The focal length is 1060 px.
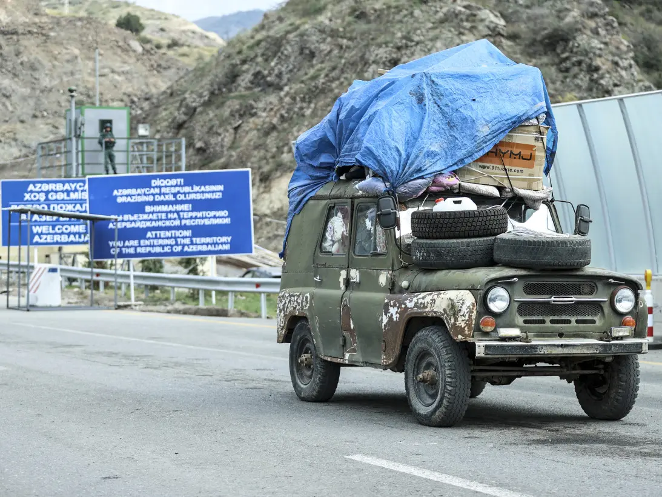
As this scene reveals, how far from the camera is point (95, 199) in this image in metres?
29.9

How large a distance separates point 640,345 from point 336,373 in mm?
2987

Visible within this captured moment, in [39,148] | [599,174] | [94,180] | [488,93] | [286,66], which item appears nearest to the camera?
[488,93]

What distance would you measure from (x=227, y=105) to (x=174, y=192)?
2992 centimetres

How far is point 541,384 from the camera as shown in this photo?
40.1 feet

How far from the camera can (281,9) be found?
66856mm

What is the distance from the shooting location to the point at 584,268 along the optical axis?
8482 mm

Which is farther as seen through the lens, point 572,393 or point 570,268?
point 572,393

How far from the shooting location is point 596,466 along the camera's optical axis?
6871 mm

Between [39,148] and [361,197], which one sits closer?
[361,197]

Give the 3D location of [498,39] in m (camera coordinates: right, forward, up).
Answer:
(8.18, 51.93, 10.21)

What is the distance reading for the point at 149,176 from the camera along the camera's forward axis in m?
30.1

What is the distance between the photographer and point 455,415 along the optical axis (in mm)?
8280

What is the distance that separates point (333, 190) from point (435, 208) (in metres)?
1.52

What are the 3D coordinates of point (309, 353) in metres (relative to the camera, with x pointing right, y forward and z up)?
(-0.21, 10.41, -1.03)

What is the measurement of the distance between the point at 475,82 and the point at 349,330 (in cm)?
254

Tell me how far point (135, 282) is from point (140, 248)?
1286 millimetres

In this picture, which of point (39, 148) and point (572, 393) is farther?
point (39, 148)

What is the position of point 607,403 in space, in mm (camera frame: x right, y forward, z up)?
(2312, 8898, -1293)

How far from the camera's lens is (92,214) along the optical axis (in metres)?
28.7

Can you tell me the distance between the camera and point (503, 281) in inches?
318

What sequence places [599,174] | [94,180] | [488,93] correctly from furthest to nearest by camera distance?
[94,180] → [599,174] → [488,93]

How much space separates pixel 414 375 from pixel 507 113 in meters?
2.59
